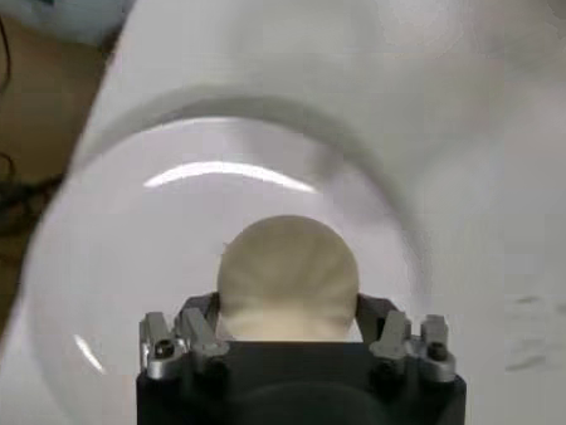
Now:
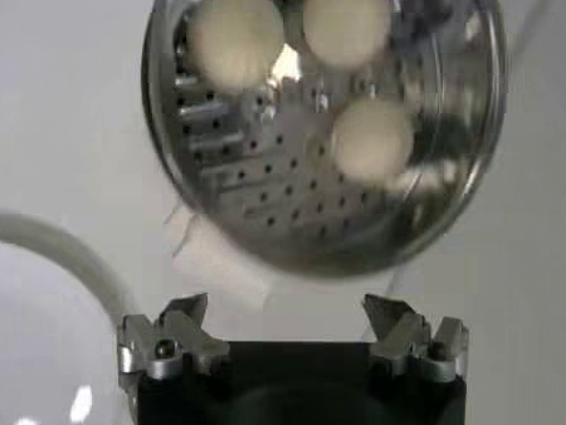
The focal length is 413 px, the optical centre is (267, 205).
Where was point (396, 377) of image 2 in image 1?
on the gripper
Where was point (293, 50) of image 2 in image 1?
out of view
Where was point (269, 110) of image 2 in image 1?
out of view
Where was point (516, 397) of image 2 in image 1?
out of view
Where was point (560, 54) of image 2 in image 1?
out of view
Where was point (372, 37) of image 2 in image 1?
out of view
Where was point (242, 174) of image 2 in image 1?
out of view
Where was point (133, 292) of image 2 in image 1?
[418, 204]
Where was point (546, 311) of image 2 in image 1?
out of view
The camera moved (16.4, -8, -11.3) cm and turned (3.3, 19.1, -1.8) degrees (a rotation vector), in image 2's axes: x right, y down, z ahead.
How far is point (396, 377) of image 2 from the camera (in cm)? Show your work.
In image 1: it moves with the camera, so can't triangulate
Depth by eye ≈ 15.0 cm
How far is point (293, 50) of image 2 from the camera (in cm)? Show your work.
In image 1: out of view, so can't triangulate
Depth by eye ≈ 35.4 cm
